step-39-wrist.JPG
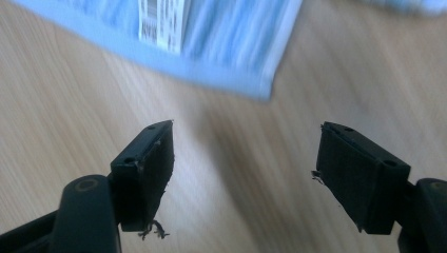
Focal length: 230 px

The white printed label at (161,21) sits 5 inches from the camera.
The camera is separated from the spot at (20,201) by 6 inches.
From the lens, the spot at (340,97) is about 5 inches away.
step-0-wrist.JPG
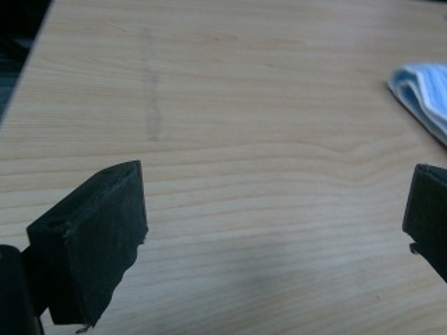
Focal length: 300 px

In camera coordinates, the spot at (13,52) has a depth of 48 inches.
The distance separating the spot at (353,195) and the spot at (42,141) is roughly 7 inches.
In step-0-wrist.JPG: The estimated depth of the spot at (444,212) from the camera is 3 inches.
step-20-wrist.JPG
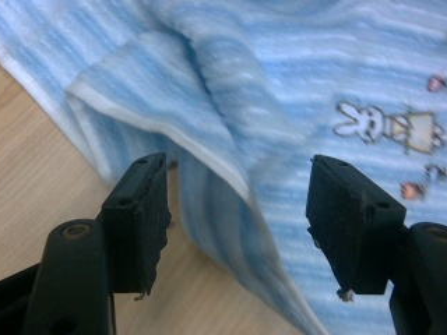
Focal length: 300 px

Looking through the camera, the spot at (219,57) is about 6 inches away.
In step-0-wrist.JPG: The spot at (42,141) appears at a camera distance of 7 inches.
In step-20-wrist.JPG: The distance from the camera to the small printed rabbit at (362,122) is 7 inches.
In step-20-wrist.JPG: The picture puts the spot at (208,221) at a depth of 5 inches.
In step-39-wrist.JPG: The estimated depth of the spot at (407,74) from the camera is 5 inches.
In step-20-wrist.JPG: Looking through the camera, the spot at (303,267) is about 6 inches away.
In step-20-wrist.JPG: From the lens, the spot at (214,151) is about 4 inches away.
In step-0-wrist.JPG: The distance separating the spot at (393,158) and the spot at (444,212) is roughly 6 inches.
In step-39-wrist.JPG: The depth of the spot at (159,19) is 5 inches.
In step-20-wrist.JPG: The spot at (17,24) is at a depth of 7 inches.
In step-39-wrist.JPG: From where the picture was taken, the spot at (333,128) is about 4 inches away.
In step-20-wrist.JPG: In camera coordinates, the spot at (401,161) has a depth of 7 inches.
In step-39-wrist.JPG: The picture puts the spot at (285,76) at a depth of 5 inches.
